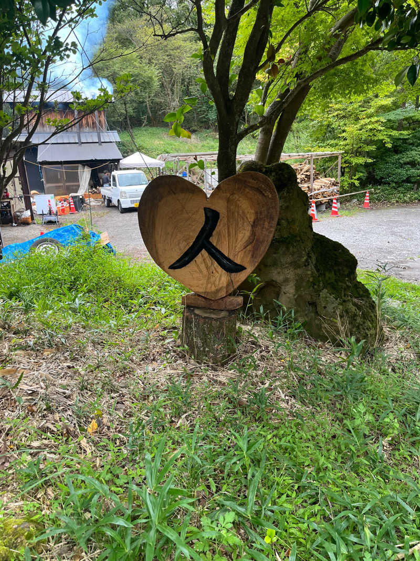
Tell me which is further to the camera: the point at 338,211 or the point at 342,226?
the point at 338,211

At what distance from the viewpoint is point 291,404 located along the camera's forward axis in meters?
2.02

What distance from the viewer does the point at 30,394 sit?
6.20 feet

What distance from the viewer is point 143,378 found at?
2.16 meters

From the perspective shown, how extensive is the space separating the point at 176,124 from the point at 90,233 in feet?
12.4

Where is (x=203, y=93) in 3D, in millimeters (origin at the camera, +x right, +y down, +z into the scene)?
(-44, -1349, 2523)

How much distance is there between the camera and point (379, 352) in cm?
270

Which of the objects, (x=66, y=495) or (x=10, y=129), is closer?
(x=66, y=495)

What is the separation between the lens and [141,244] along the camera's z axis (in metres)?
9.22

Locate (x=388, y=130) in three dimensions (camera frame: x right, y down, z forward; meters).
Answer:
(7.52, -6.31, 14.71)

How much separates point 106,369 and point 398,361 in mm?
2101

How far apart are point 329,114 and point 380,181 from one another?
3.91 m

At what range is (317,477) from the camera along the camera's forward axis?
5.00 feet

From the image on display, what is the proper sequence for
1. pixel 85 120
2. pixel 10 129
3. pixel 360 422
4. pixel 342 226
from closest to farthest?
pixel 360 422, pixel 10 129, pixel 342 226, pixel 85 120

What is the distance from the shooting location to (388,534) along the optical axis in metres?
1.35

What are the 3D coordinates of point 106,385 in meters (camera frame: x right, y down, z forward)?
(-0.61, 0.62, 2.05)

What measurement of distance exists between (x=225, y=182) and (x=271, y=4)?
1.53 meters

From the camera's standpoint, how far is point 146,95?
2519 cm

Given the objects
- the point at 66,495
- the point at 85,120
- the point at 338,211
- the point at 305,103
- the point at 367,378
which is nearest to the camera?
the point at 66,495

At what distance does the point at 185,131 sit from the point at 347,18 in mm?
2876

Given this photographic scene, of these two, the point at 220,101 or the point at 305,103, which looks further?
the point at 305,103

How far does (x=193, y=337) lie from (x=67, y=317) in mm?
1079

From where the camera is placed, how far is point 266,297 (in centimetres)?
293
